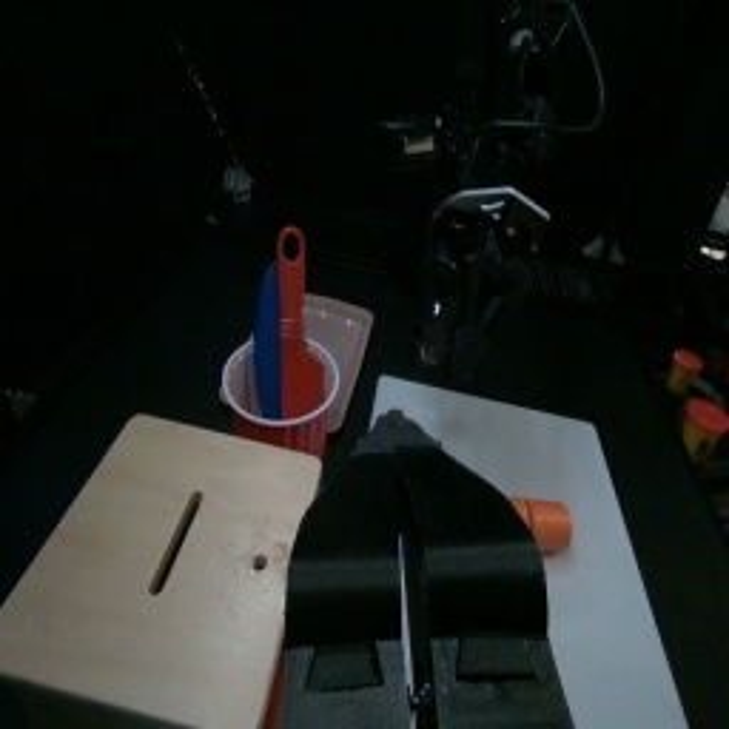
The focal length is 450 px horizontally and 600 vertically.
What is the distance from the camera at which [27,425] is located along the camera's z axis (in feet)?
1.620

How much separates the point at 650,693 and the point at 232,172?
1041 millimetres

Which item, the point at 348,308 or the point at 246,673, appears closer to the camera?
the point at 246,673

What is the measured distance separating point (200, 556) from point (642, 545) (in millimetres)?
433

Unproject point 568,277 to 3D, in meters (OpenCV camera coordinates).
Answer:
(0.405, -0.136, 0.892)

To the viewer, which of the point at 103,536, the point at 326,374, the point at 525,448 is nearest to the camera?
the point at 103,536

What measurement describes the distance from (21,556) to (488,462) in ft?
1.549

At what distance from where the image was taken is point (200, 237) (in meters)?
0.847

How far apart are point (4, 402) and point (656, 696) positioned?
2.184 feet

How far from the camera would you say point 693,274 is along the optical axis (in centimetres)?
88.1

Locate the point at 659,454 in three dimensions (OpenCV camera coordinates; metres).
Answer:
(0.365, 0.081, 0.551)

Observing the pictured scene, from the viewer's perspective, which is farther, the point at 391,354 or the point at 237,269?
the point at 237,269

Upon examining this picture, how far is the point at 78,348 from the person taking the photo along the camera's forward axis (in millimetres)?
582

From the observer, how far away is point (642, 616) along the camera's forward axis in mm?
405

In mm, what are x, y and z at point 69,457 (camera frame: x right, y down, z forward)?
(-322, 73, 481)

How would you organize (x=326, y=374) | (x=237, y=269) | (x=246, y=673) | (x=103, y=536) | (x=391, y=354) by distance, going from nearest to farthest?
(x=246, y=673), (x=103, y=536), (x=326, y=374), (x=391, y=354), (x=237, y=269)

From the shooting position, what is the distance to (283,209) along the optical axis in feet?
3.358

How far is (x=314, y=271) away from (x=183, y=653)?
61.3 centimetres

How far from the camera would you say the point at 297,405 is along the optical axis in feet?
1.466

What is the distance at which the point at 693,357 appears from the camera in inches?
37.44

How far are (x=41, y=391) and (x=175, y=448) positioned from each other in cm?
30.9

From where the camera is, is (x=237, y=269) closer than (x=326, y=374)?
No

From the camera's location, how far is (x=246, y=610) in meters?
0.257
